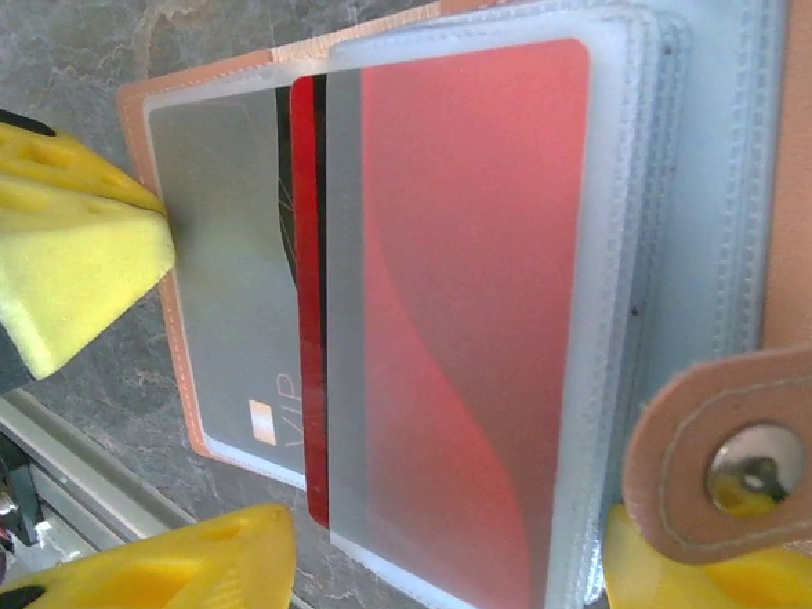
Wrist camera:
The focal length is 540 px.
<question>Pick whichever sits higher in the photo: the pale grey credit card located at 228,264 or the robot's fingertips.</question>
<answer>the pale grey credit card located at 228,264</answer>
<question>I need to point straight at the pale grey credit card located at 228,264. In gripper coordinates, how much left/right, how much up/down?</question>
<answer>left by 2.0 inches, up by 1.2 inches</answer>
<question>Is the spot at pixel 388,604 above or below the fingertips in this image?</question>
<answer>below</answer>
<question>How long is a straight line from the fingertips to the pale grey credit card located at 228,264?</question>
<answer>~3.0 inches</answer>
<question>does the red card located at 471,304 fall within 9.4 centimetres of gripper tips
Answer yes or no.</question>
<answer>yes</answer>
